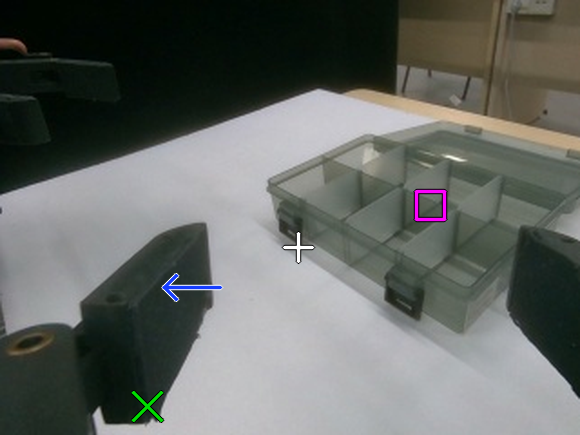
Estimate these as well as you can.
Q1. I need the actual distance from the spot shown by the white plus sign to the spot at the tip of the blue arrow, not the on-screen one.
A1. ~262 mm.

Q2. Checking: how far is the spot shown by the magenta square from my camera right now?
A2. ~285 mm.

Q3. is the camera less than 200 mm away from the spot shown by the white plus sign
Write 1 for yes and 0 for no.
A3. 0

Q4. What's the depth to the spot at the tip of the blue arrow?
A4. ~67 mm.

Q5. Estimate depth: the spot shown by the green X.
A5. ~64 mm.

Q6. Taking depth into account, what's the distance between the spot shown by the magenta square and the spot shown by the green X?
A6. ~259 mm.

